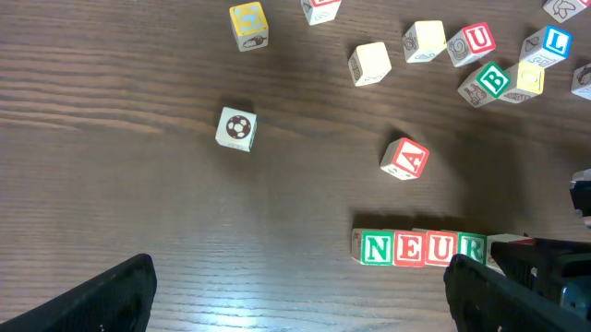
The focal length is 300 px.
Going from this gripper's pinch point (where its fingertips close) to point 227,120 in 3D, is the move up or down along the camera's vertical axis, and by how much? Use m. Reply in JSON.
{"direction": "up", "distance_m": 0.074}

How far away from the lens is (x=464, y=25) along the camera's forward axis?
1.120 ft

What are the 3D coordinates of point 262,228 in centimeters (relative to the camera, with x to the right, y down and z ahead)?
(-3.3, 5.9, 28.5)

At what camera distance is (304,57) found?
313mm

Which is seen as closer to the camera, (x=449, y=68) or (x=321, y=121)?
(x=321, y=121)

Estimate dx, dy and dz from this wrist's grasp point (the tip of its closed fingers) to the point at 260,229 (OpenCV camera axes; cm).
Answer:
(-3.4, 2.6, 19.0)

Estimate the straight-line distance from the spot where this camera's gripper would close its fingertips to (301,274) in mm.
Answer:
201

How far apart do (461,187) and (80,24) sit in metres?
0.42

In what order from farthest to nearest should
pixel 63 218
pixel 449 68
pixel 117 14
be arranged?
1. pixel 449 68
2. pixel 117 14
3. pixel 63 218

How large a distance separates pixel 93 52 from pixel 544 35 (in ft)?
1.52

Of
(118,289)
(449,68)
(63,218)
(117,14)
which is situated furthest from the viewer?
(449,68)

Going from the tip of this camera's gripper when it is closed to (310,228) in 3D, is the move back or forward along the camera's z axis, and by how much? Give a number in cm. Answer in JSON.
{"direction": "forward", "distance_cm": 19.6}

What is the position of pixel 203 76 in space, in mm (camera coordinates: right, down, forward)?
(-94, -90, 297)

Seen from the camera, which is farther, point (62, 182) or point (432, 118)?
point (432, 118)

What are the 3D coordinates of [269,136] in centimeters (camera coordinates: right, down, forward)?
(-2.8, -2.9, 29.7)

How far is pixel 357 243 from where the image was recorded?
0.28 meters

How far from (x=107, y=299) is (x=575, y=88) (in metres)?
0.47

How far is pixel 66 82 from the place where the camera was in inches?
11.07

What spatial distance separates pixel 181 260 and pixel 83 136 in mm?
148

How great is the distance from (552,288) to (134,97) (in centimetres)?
36.7

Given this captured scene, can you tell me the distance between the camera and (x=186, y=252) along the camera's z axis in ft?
0.90

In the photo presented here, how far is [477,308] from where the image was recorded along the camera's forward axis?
0.07 m

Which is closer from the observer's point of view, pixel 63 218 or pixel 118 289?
pixel 118 289

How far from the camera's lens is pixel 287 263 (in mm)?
284

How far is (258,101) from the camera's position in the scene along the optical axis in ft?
0.99

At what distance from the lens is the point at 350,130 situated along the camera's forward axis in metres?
0.31

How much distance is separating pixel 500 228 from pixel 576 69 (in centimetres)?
21.7
